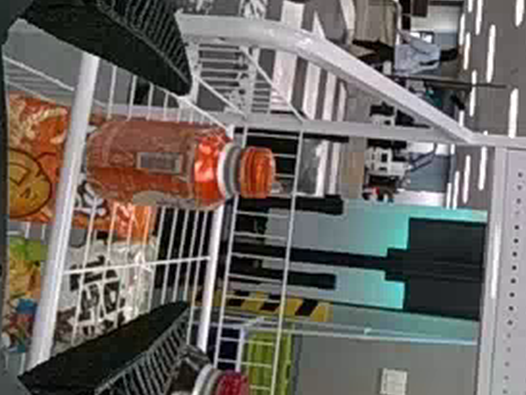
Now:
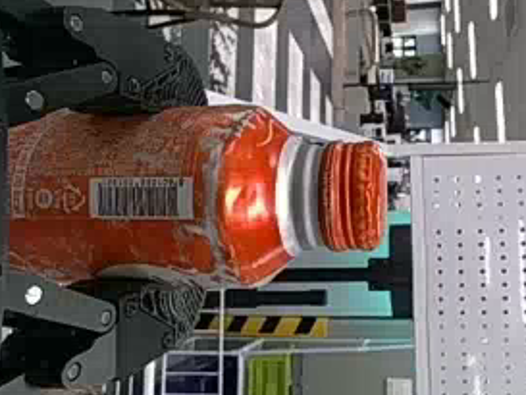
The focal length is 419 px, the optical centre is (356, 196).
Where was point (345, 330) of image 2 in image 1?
[346, 317]
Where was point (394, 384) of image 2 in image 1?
[388, 375]
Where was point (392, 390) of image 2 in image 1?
[386, 381]
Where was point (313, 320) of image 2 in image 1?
[314, 303]
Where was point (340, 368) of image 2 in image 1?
[336, 354]
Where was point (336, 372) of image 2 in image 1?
[332, 358]
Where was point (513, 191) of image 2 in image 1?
out of view
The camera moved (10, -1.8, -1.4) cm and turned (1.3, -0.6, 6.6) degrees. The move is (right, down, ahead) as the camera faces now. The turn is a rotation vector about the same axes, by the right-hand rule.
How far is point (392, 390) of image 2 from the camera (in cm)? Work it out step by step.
In image 1: (386, 381)
Lens distortion: small
Without the rotation = (386, 381) rotated by (-1.3, 0.6, -6.6) degrees = (413, 388)
Shift in x = 413 - 392 = 21 px
Pixels from centre = 413 - 356 = 57 px
Depth = (focal length × move right - pixels from centre × move ahead) / shift = (419 × 10 - 57 × (-1.4)) / 21 = (4190 - (-79.8)) / 21 = 4269.8 / 21 = 203.3 cm
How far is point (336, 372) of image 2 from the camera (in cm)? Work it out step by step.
In image 1: (332, 358)
Lens distortion: small
Without the rotation = (332, 358) rotated by (-1.3, 0.6, -6.6) degrees = (356, 370)
Shift in x = 356 - 336 = 20 px
Pixels from centre = 356 - 356 = 0 px
Depth = (focal length × move right - pixels from centre × move ahead) / shift = (419 × 10 - 0 × (-1.4)) / 20 = (4190 - 0) / 20 = 4190 / 20 = 209.5 cm
